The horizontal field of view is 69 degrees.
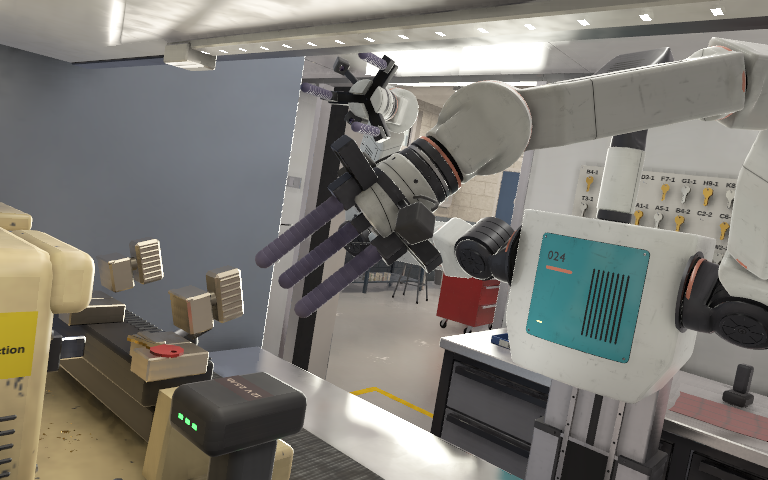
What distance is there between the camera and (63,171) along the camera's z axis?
670 mm

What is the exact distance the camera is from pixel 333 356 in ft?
14.369

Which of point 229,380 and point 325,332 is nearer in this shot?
point 229,380

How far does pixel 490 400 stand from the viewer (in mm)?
1601

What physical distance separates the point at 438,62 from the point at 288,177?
1.179 meters

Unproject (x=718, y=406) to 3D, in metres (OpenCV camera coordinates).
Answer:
(0.850, 0.423, 1.421)

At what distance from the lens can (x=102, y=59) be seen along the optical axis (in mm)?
572

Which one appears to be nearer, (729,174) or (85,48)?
(85,48)

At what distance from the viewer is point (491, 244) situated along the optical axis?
3.675 feet

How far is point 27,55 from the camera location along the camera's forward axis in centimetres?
62.3

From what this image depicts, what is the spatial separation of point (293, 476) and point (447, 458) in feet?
0.598

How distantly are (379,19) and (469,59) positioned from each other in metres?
1.908

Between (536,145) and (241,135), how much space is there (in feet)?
1.565

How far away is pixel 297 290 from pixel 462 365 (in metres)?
1.520

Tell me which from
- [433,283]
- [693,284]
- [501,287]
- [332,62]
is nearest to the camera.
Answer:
[693,284]

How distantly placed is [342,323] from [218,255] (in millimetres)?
4709

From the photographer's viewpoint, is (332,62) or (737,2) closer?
(737,2)

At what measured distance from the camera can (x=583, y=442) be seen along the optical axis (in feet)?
3.819

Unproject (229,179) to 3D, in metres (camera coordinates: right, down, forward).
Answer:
(-0.233, -0.091, 0.841)

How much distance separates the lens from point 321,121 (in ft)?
9.610

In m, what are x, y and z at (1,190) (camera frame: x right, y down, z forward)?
(-0.429, -0.056, 0.627)

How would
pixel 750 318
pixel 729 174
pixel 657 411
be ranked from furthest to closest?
pixel 729 174
pixel 657 411
pixel 750 318

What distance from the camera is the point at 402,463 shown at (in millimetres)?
586
